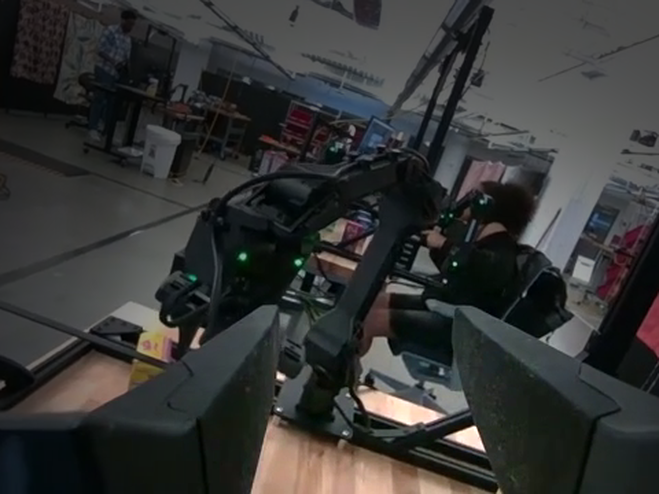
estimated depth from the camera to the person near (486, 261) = 5.8 ft
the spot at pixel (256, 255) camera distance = 1.4 ft
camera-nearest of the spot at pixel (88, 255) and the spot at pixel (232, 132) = The spot at pixel (88, 255)
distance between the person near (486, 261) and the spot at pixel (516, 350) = 5.8 ft
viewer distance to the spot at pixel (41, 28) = 16.3 ft
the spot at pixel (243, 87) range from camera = 18.0 ft
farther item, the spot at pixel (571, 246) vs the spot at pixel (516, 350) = The spot at pixel (571, 246)
